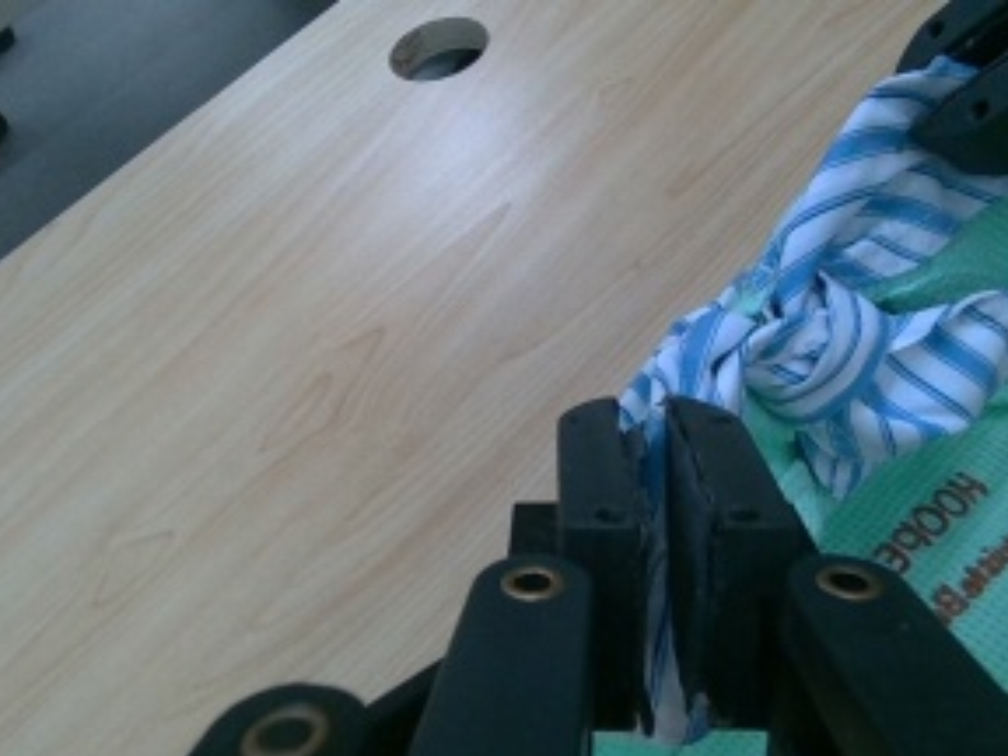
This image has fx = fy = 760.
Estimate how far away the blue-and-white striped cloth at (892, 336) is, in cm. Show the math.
Real size ≈ 5.0 cm
Opposite edges: (772, 236), (978, 409)
Size in the image = √((978 - 772)² + (409 - 236)²) = 269 px
Distance from the camera = focal length × real size / size in the image = 760 × 5.0 / 269 = 14.1 cm
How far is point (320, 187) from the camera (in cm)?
32.5
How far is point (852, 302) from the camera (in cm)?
14.3
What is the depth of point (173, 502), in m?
0.257
